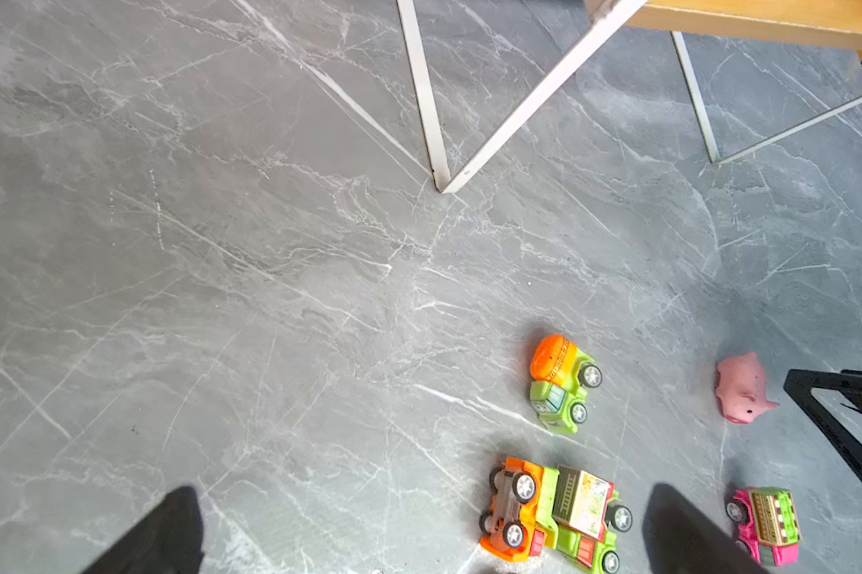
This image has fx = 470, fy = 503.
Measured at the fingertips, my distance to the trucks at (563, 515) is 20 centimetres.
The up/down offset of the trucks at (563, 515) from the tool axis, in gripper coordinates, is 16 centimetres down.
